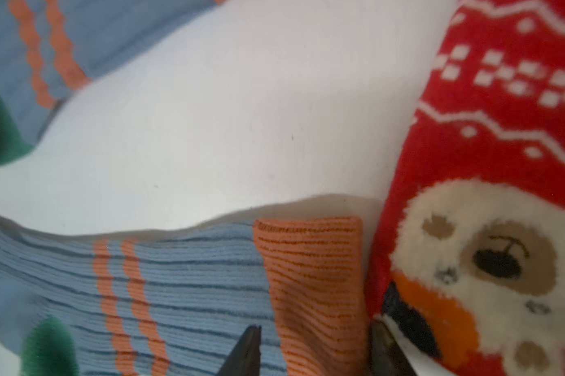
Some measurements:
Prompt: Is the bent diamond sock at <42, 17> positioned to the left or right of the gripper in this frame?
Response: Looks like left.

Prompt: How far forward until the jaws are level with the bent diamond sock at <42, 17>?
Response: Around 6.9cm forward.

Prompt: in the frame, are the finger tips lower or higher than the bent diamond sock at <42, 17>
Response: In the frame, the finger tips appear lower than the bent diamond sock at <42, 17>.

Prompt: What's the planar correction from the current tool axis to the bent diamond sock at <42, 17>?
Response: The gripper should go 11.1cm left and 9.7cm up.

